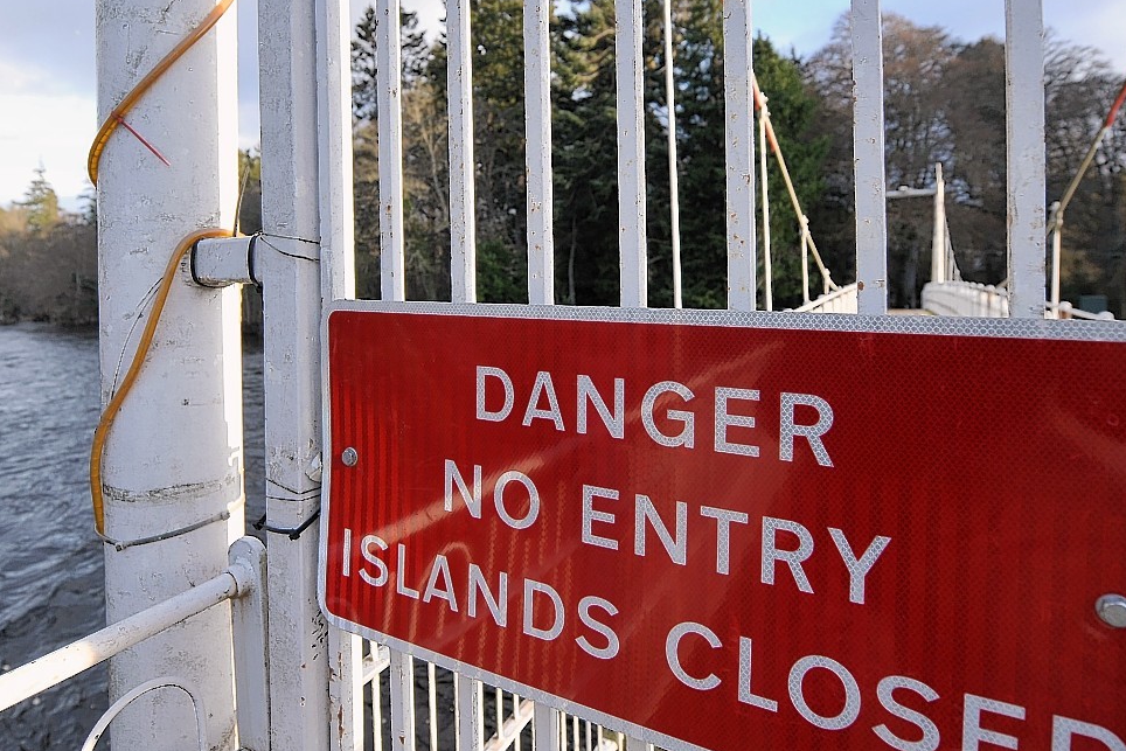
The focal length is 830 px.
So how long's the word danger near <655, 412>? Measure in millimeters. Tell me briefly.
The longest measurement of the word danger near <655, 412> is around 218 millimeters.
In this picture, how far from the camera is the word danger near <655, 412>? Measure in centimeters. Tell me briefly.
From the viewpoint of this photo, the word danger near <655, 412> is 51.4 centimeters away.
